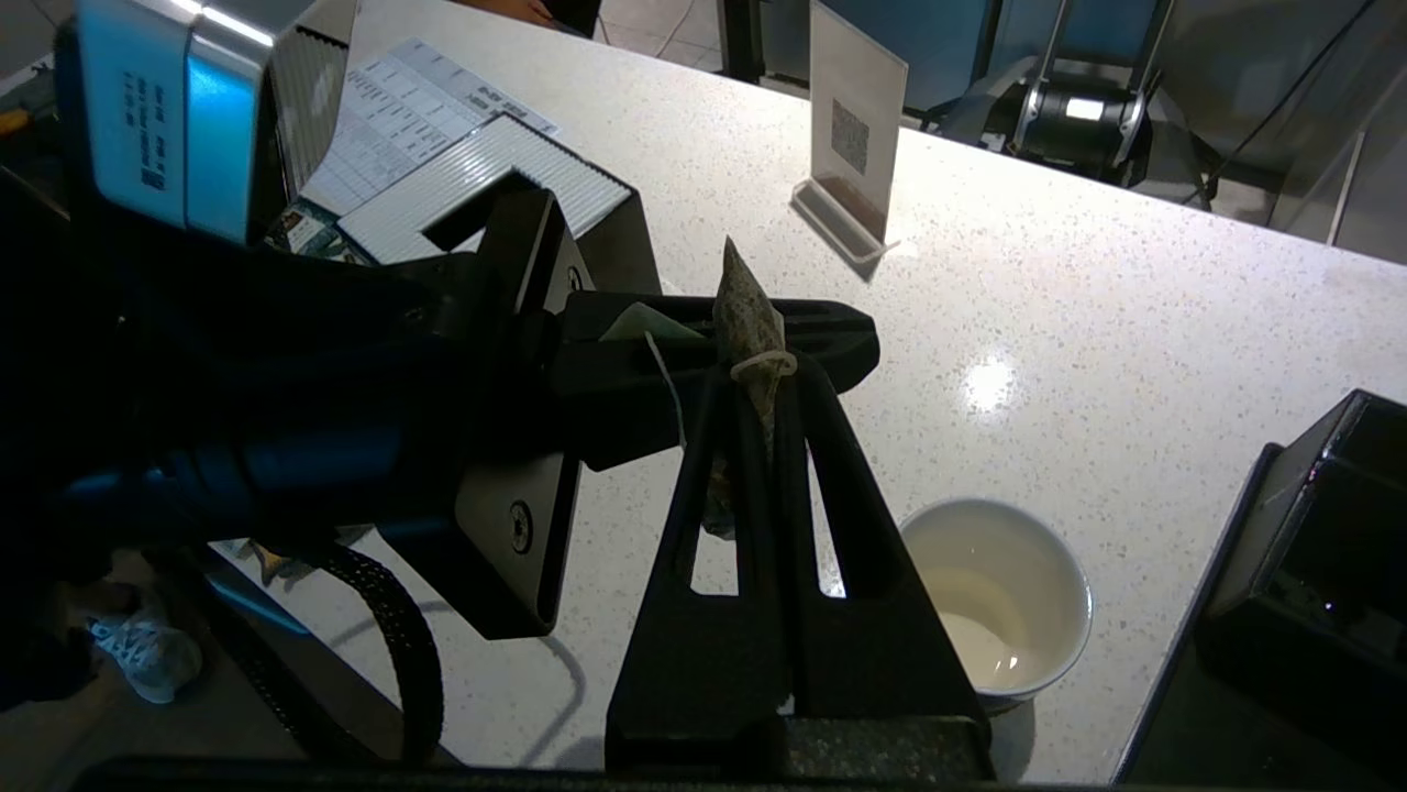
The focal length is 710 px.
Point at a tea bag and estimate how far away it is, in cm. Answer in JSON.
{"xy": [750, 328], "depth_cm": 13.6}
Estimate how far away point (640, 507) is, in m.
0.46
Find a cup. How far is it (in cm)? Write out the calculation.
Position in the image: (994, 562)
Opposite edges: (965, 499), (1053, 682)
Apparent size = √((1053 - 965)² + (682 - 499)²) = 203 px
Physical size ≈ 8.5 cm
Distance from the camera = focal length × physical size / apparent size = 710 × 8.5 / 203 = 29.7 cm
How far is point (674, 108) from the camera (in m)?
0.70
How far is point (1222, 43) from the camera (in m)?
1.41
